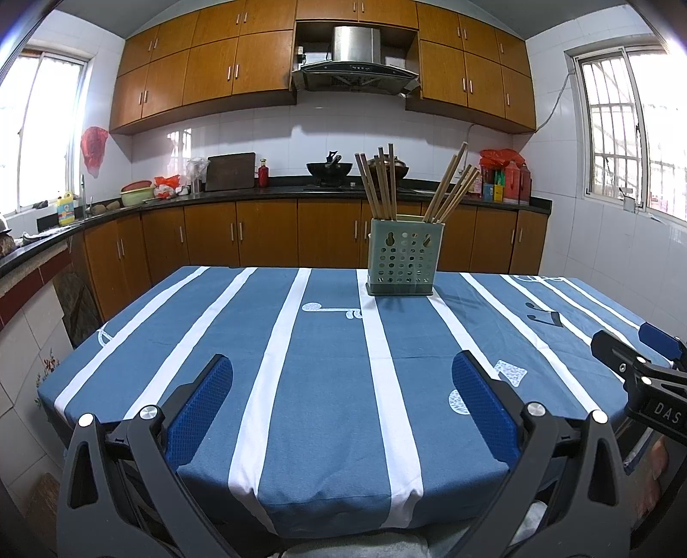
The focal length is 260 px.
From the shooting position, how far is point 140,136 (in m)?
1.70

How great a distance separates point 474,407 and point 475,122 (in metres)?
2.57

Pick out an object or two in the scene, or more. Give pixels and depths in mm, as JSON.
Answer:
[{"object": "dark counter", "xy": [241, 195], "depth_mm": 1487}, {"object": "green perforated utensil holder", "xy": [401, 257], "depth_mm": 481}]

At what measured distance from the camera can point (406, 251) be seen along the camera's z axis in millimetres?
472

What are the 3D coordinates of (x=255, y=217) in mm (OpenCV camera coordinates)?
(-532, -376, 1532)

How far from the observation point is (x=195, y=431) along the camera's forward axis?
0.07 metres

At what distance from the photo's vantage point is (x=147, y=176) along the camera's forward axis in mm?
1848

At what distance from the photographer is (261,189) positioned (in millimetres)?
1706

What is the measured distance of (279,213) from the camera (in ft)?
5.05

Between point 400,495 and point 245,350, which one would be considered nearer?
point 400,495

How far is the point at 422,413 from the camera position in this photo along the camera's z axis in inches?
9.28

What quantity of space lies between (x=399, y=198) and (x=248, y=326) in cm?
140.6

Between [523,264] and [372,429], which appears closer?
[372,429]

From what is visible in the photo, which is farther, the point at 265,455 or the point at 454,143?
the point at 454,143

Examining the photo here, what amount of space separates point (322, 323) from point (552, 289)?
0.63 metres

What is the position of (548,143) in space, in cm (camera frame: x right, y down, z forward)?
(171.2, -112.8, 148.0)

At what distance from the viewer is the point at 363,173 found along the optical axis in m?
0.39

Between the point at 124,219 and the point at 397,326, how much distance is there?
1.79m
